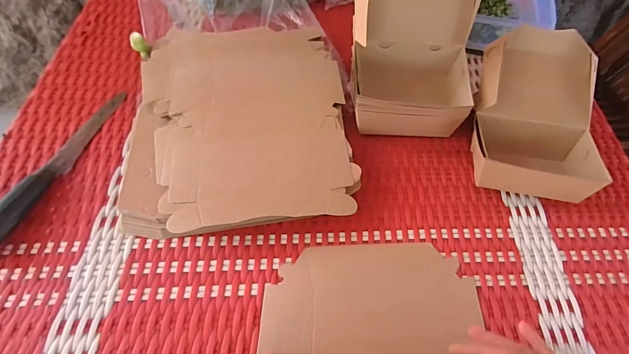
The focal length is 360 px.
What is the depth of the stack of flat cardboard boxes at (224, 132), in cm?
46.4
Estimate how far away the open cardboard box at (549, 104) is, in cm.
43.0
